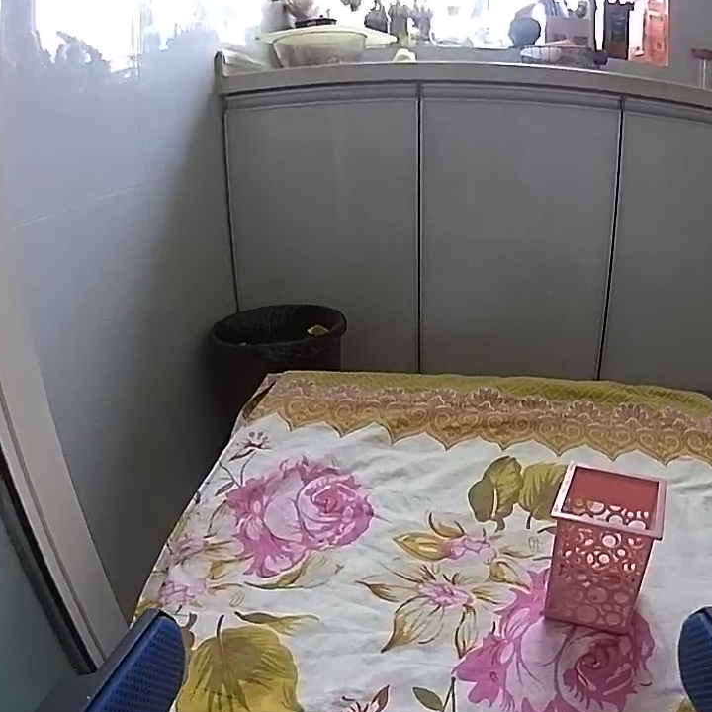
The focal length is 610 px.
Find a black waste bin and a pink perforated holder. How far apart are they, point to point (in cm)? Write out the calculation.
Black waste bin: at (267, 351), depth ≈ 98.5 cm
Pink perforated holder: at (608, 516), depth ≈ 43.0 cm
Gap in the image plane ≈ 45.7 cm
Depth gap = 98.5 - 43.0 = 55.5 cm
Straight-line distance = sqrt(gap in the image plane^2 + depth gap^2) = sqrt(45.7^2 + 55.5^2) = 71.9 cm
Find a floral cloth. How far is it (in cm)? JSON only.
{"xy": [349, 578], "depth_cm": 49.2}
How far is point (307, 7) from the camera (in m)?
1.35
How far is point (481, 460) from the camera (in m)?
0.65
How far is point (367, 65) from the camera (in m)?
1.01
